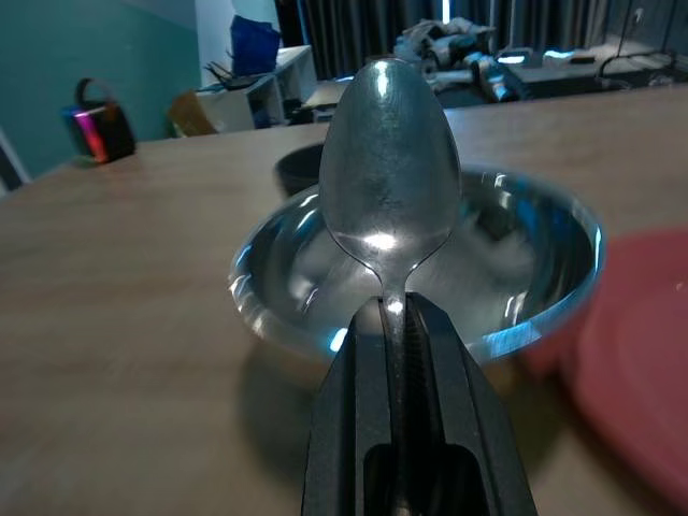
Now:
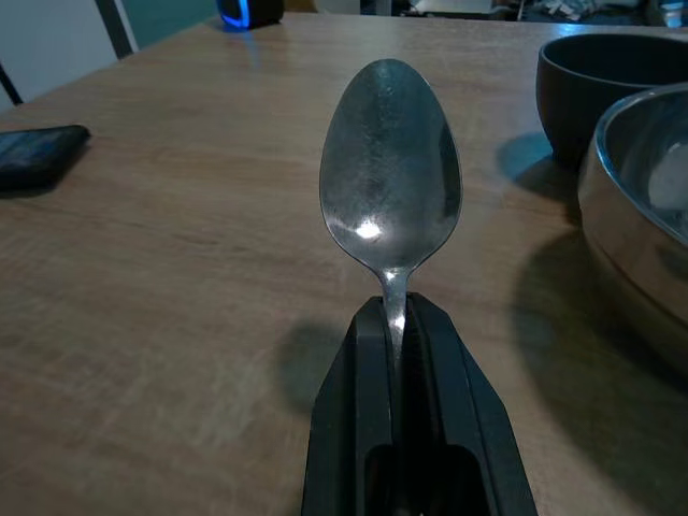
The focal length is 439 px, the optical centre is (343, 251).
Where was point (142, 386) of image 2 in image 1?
out of view
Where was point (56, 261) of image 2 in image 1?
out of view
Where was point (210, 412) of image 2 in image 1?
out of view
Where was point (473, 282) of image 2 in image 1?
[182, 356]
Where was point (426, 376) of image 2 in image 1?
on the gripper
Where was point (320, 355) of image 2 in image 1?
[47, 434]
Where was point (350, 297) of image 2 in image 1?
[88, 386]
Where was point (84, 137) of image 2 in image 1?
out of view
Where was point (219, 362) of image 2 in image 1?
out of view
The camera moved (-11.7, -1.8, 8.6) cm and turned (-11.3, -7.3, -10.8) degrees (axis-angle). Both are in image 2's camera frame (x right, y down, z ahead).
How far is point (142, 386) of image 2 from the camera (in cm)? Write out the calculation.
In image 1: out of view, so can't triangulate
Depth by eye: about 14.9 cm
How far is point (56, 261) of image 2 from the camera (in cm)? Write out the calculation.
In image 1: out of view, so can't triangulate
Depth by eye: about 20.7 cm
